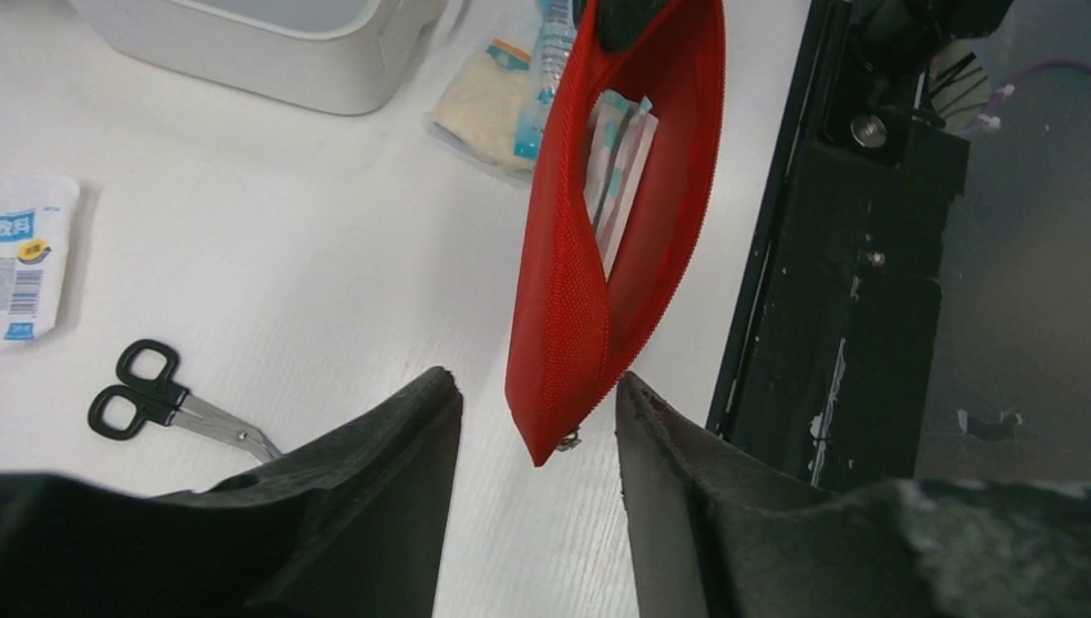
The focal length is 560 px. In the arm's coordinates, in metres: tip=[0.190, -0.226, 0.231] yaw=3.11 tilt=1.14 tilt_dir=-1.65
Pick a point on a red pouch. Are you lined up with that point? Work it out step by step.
Red pouch: pixel (584, 321)
Going straight down, the gripper lands at: (533, 380)
Gap right in the picture ≈ 0.013 m
Gap up in the picture ≈ 0.016 m
Picture right, in the arm's axes = (cos(yaw), sin(yaw)) = (cos(3.11), sin(3.11)) = (-1.000, 0.032)
Picture up, in the arm's axes = (-sin(yaw), cos(yaw)) = (-0.032, -1.000)
Move = gap right * picture right + gap up * picture up = 0.013 * (-1.000, 0.032) + 0.016 * (-0.032, -1.000) = (-0.014, -0.016) m
Target = tip + move = (0.190, -0.226) + (-0.014, -0.016) = (0.176, -0.242) m
Distance to move = sqrt((-0.014)^2 + (-0.016)^2) = 0.021 m
Lined up (within 0.02 m)? 0.021 >= 0.02, so no
